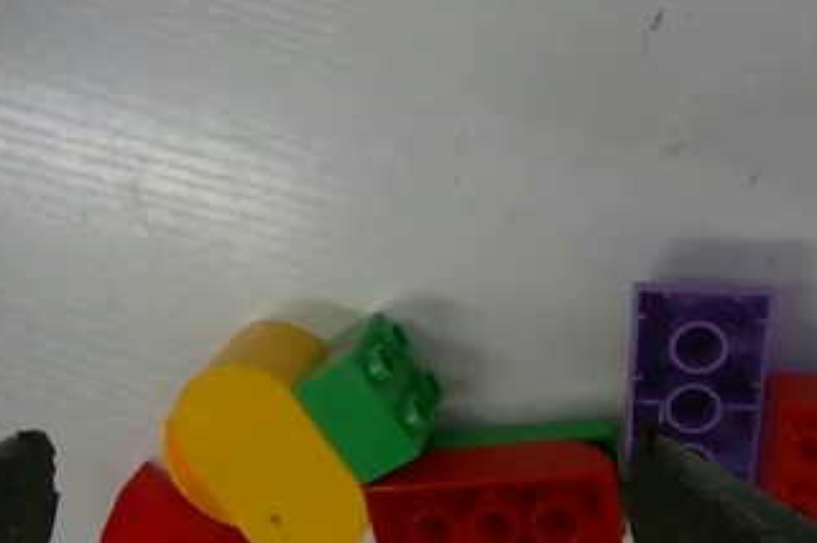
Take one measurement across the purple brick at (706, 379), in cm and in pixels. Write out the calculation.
Real size ≈ 3.0 cm
Opposite edges: (633, 374), (763, 384)
Size in the image = √((763 − 633)² + (384 − 374)²) = 130 px
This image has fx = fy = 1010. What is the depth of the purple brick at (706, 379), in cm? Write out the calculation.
Distance from the camera = focal length × real size ÷ size in the image = 1010 × 3.0 ÷ 130 = 23.3 cm
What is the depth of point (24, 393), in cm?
31.3
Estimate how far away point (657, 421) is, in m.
0.25
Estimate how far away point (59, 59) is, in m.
0.27
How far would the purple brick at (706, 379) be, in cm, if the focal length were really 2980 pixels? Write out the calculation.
Distance from the camera = focal length × real size ÷ size in the image = 2980 × 3.0 ÷ 130 = 68.8 cm
